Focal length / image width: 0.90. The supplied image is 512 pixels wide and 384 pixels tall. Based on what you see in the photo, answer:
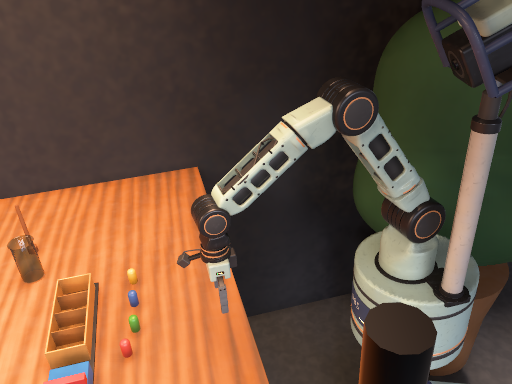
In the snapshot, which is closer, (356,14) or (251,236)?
(356,14)

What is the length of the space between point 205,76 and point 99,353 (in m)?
1.138

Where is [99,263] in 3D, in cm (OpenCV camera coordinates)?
(-51.1, 23.3, 151.9)

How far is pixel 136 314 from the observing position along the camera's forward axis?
1311 millimetres

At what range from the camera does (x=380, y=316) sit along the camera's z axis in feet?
0.981

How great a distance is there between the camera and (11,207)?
6.099ft

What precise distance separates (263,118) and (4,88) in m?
1.016

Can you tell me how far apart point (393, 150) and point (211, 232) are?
1.475ft

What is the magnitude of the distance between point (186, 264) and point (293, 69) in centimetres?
118.0

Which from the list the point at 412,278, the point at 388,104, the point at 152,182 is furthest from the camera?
the point at 152,182

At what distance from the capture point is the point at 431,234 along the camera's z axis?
1215 millimetres

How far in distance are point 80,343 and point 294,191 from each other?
1.299 meters

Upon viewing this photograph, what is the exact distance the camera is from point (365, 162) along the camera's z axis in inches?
44.97

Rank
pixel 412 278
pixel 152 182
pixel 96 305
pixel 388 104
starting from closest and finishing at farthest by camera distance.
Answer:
pixel 412 278 < pixel 96 305 < pixel 388 104 < pixel 152 182

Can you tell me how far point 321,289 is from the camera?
8.677 ft

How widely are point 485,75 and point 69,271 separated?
1292mm

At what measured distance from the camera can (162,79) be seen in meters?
1.849

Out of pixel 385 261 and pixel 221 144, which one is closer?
pixel 385 261

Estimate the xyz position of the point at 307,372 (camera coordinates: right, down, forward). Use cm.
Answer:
(25.1, 88.0, 226.9)

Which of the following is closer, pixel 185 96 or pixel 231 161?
pixel 185 96

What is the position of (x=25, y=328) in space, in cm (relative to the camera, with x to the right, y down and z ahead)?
(-63.8, 37.8, 128.9)

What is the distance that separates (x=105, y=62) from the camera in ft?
5.789

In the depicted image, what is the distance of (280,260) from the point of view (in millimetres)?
2463
